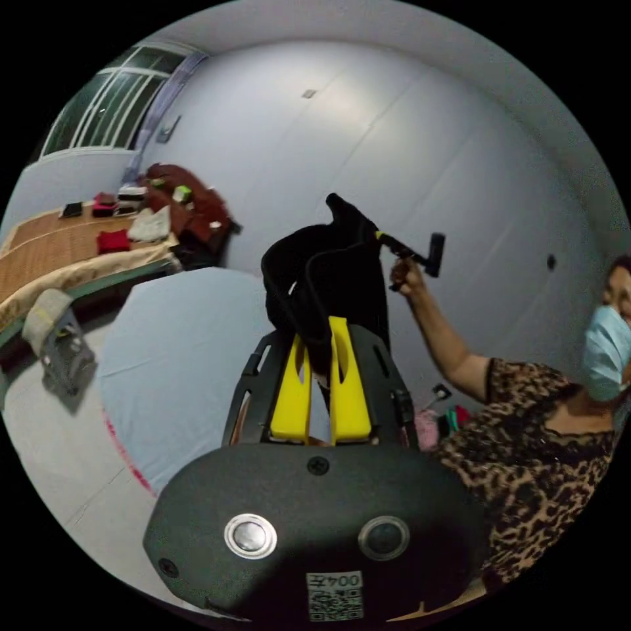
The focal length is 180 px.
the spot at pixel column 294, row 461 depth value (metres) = 0.046
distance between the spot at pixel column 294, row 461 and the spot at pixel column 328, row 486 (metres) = 0.013
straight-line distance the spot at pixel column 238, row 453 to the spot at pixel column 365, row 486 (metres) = 0.040
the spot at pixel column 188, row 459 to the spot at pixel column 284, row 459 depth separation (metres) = 0.277
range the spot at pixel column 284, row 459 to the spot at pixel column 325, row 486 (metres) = 0.015
